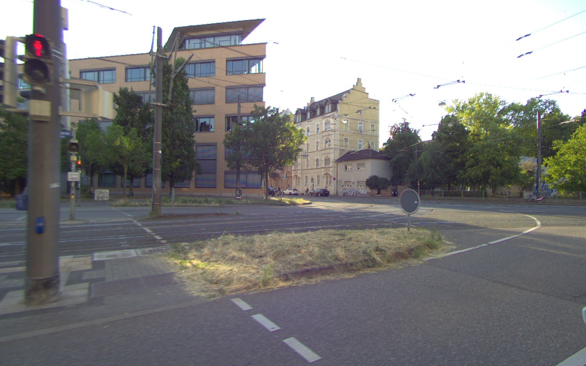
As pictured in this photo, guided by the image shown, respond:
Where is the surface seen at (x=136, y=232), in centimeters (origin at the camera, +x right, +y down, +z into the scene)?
(-454, 138, 908)

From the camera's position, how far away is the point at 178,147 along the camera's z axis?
110 feet

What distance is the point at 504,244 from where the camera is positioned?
24.9ft

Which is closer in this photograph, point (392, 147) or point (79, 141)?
point (79, 141)

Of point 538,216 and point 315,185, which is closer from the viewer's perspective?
point 538,216

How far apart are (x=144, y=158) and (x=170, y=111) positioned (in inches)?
286

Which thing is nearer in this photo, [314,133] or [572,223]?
[572,223]

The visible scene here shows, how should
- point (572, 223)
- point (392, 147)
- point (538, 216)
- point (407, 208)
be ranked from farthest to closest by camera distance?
1. point (392, 147)
2. point (538, 216)
3. point (572, 223)
4. point (407, 208)

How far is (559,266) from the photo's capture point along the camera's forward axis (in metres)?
5.62

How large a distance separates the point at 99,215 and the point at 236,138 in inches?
620

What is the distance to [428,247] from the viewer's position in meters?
7.42

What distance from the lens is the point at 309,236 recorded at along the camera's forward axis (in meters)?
7.02

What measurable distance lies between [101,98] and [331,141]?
58.6 meters

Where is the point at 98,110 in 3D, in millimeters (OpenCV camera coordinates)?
(-2728, -973, 4400)

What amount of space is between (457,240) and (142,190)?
42.6 m

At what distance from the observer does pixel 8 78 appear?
385 centimetres

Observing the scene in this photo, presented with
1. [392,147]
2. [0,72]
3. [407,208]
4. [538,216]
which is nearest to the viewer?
[0,72]

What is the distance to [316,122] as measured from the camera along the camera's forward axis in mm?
66403

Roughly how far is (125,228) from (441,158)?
134 feet

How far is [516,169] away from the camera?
37.8 meters

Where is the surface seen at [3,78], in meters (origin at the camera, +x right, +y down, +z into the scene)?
(-3.46, -1.20, 3.76)

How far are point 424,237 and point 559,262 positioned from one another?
2516 millimetres

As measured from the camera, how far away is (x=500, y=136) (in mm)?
39314
